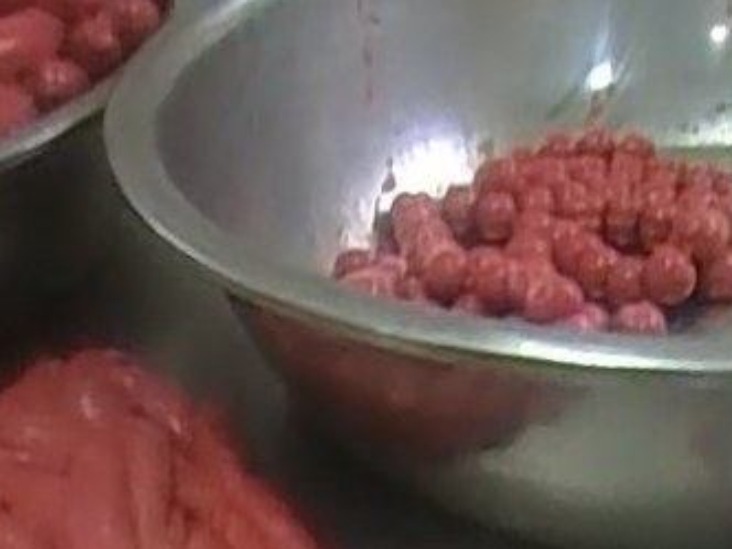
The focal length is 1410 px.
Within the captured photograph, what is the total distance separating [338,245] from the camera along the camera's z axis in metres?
1.09

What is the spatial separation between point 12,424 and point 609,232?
47.1cm

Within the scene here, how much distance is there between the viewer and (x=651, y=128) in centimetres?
124.9

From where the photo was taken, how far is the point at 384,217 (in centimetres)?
119.5

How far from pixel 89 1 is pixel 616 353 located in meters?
0.59

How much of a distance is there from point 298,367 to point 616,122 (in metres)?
0.49

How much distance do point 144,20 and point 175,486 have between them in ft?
1.30

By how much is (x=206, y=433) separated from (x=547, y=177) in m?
0.45

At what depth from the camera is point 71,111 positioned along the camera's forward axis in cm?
95.3

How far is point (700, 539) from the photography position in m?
0.74

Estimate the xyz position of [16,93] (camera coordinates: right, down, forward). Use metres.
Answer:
(-0.232, -0.118, 0.967)

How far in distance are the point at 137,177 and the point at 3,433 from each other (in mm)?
188

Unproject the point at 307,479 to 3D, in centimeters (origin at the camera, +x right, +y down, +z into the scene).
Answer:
(-3.6, 12.8, 87.7)

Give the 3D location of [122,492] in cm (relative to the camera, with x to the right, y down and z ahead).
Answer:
(-14.0, 12.6, 80.8)

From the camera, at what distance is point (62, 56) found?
1.04 m

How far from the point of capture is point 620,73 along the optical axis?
1205mm

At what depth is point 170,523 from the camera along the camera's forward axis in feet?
2.61

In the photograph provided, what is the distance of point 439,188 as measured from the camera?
1171 mm
